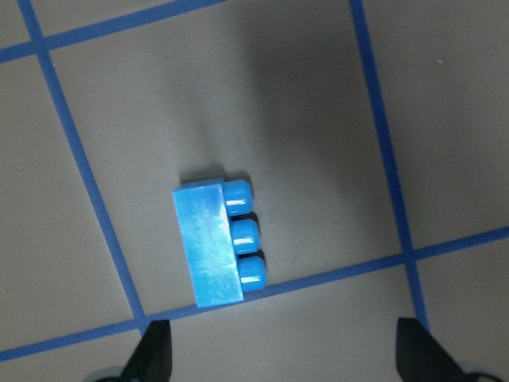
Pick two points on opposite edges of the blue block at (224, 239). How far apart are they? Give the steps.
True size ≈ 5.8 cm
Opposite edges: (183, 247), (259, 233)
Size in pixels = sqrt((259 - 183)^2 + (247 - 233)^2) = 77 px
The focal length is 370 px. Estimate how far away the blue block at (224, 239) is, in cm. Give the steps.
Depth = focal length * true size / size in pixels = 370 * 5.8 / 77 = 27.9 cm
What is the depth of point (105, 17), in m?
0.274
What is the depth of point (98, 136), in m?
0.293
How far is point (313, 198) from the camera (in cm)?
30.6
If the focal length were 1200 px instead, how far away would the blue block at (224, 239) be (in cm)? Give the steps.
Depth = focal length * true size / size in pixels = 1200 * 5.8 / 77 = 90.4 cm
